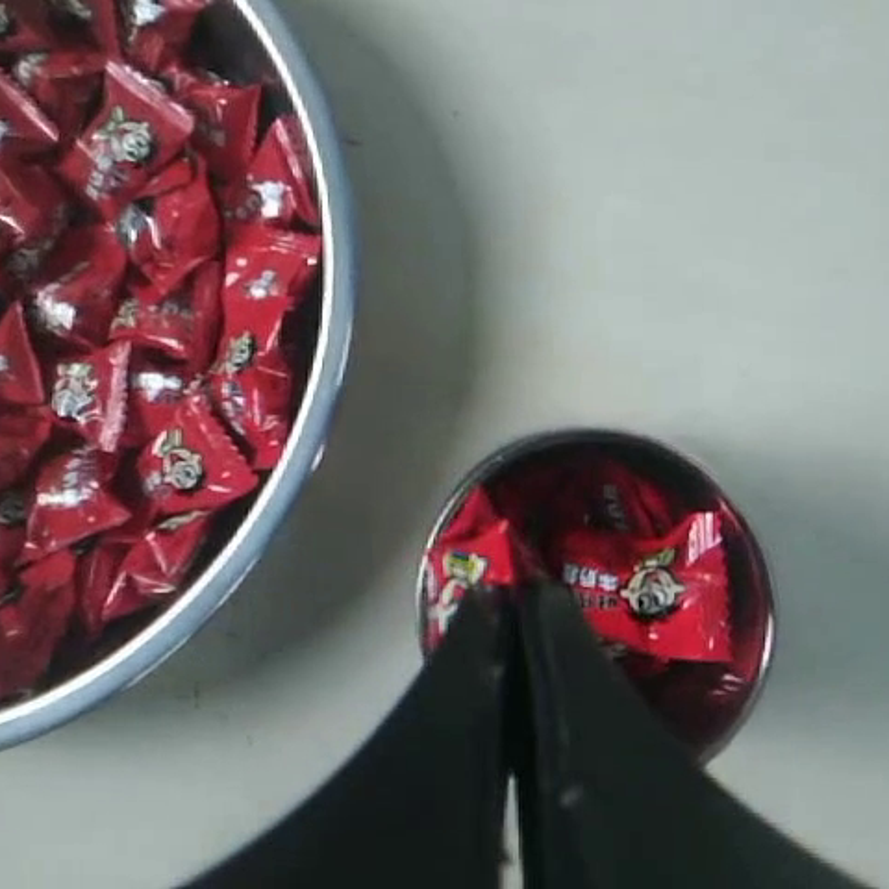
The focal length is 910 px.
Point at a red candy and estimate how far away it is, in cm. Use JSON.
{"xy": [89, 384], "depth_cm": 23.6}
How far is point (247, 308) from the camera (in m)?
0.233
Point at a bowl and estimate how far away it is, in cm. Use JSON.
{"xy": [247, 32], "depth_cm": 22.9}
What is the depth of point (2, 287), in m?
0.240
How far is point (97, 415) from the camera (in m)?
0.235
